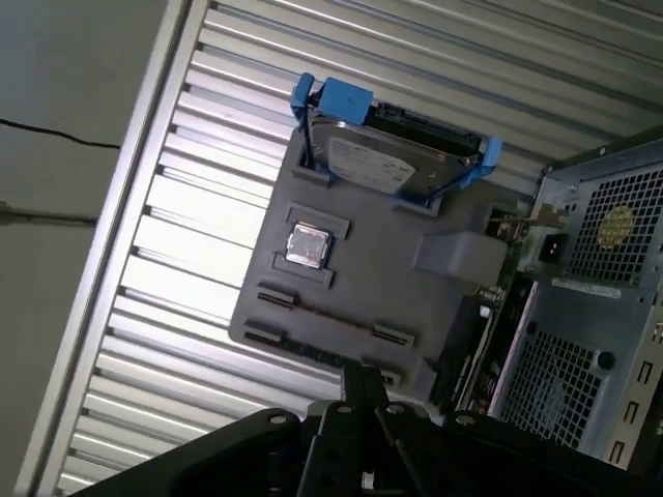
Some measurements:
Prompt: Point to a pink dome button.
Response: can't see any pink dome button

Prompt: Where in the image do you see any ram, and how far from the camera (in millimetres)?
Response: x=466, y=347, 304 mm

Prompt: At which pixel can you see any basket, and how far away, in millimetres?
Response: no basket in this image

